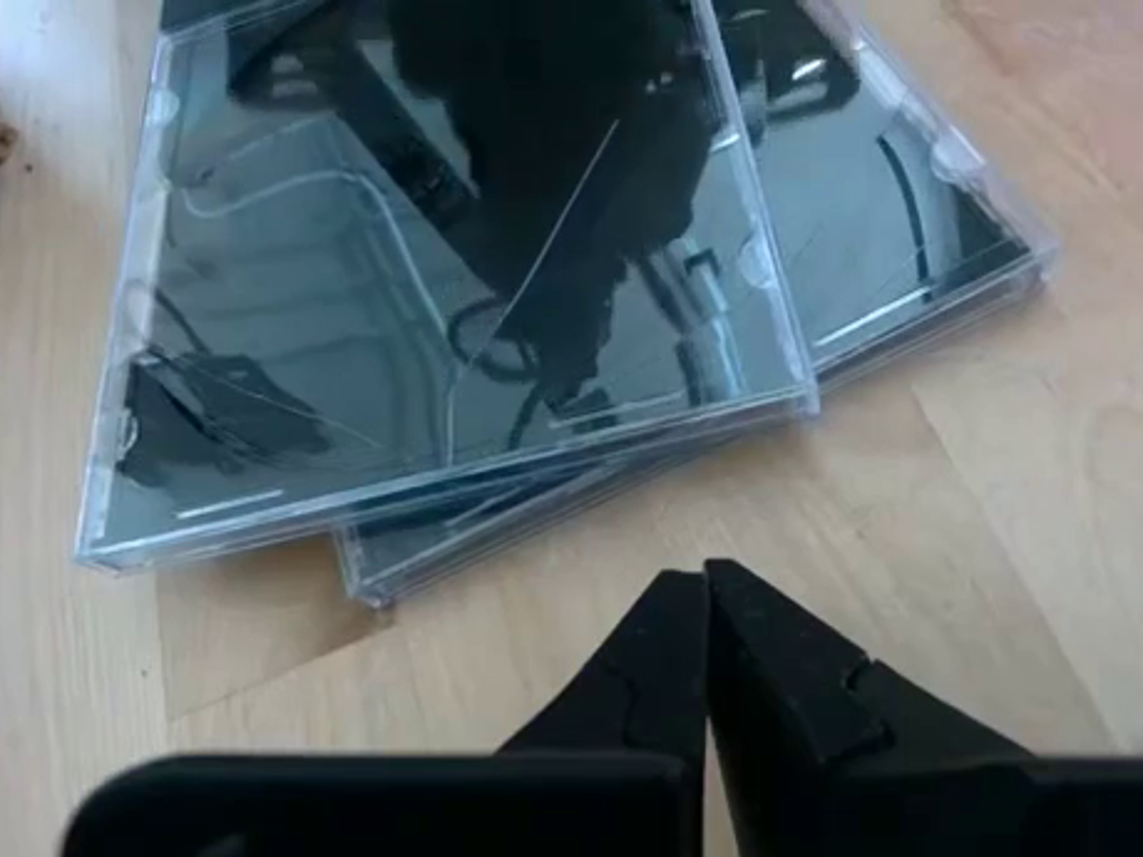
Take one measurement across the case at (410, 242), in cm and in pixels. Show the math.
True size: about 13.6 cm
Edges: (115, 303), (752, 172)
Size in the image = sqrt((752 - 115)^2 + (303 - 172)^2) = 650 px
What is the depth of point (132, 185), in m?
0.201
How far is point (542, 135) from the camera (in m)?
0.164
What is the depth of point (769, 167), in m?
0.153
